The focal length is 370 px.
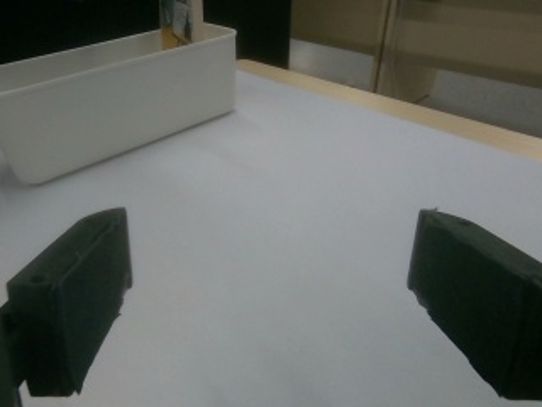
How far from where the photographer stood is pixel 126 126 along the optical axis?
371mm

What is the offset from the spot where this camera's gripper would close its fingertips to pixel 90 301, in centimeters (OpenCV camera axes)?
(-3.4, 1.3, -4.3)

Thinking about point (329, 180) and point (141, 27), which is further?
point (141, 27)

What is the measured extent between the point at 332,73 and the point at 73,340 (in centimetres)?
261.7

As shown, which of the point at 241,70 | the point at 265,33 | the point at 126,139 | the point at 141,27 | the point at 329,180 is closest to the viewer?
the point at 329,180

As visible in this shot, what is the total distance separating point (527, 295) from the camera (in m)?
0.07

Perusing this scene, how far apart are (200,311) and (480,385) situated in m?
0.16

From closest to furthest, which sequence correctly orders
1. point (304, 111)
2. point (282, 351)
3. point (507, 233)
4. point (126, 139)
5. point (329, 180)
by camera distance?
point (282, 351), point (507, 233), point (329, 180), point (126, 139), point (304, 111)

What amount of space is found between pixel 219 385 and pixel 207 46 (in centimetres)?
33.5

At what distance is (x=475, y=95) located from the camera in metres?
2.21

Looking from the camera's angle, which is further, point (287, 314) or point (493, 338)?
point (287, 314)

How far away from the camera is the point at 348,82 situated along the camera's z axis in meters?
2.37

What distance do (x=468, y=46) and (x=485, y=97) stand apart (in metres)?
0.82

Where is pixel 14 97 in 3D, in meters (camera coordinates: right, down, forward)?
(-0.218, -0.090, 0.292)

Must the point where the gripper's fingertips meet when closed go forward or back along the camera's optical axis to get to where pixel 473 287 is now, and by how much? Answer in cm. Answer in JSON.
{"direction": "back", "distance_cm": 3.2}

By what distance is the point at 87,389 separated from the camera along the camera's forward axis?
7.42 inches

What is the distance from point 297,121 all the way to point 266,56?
103.8 centimetres

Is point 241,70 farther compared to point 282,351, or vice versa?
point 241,70

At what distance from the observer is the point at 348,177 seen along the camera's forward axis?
0.35 metres

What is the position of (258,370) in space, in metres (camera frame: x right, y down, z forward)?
(-0.007, 0.091, 0.200)

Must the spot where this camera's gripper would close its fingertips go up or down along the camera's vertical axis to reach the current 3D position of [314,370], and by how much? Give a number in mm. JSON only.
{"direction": "down", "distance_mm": 83}

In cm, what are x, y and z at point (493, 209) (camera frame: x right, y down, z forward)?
(17.7, 0.5, 31.0)

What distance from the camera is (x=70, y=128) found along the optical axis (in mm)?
333

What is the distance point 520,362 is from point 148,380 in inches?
7.02

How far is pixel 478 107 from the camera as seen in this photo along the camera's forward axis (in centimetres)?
209.6

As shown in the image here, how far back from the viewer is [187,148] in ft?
1.30

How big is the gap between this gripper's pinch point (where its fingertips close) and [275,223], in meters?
0.18
